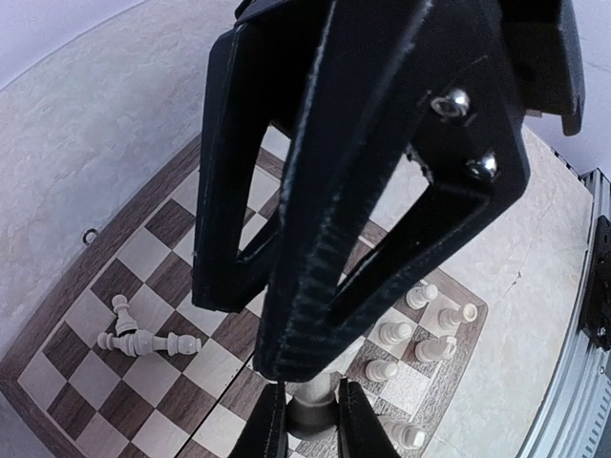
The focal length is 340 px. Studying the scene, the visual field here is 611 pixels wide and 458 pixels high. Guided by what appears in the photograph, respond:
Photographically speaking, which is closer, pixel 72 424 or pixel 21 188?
pixel 72 424

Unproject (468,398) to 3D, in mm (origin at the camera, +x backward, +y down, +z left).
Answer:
(-241, 144, -138)

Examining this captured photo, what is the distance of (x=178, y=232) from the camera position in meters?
0.232

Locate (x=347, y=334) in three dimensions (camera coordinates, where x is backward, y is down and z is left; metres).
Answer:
(-0.066, 0.021, -0.008)

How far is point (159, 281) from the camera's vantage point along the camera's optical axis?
0.705 feet

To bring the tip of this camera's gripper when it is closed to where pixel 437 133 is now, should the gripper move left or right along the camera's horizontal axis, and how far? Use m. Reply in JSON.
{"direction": "right", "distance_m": 0.023}

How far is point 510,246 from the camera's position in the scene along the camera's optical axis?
0.314 meters

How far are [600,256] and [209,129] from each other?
0.487 meters

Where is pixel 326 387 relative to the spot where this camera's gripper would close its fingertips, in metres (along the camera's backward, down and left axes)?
(0.011, -0.008, -0.004)

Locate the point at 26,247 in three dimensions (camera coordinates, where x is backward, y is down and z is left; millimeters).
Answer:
(-224, 16, 245)

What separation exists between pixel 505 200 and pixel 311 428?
76mm

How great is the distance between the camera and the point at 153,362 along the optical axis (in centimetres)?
19.2

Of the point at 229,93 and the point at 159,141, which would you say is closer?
the point at 229,93

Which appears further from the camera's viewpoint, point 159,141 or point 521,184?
point 159,141

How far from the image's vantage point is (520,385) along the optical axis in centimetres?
25.2

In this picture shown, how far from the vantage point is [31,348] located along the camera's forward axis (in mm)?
174

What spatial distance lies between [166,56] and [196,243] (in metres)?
0.358

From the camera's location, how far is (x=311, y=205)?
0.049m

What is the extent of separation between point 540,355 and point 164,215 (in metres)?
0.371

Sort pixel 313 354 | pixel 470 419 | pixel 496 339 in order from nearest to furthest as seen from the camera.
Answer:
pixel 313 354, pixel 470 419, pixel 496 339

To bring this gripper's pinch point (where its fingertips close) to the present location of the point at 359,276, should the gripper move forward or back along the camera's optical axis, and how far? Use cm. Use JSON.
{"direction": "back", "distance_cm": 2.6}

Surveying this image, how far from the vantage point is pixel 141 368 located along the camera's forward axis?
0.189 meters

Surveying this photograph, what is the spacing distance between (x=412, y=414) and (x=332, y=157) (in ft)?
0.739

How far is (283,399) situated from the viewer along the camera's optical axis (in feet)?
0.280

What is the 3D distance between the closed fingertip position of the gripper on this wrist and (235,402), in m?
0.123

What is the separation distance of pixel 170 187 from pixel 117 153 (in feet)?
0.284

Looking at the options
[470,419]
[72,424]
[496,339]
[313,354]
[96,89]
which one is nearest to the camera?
[313,354]
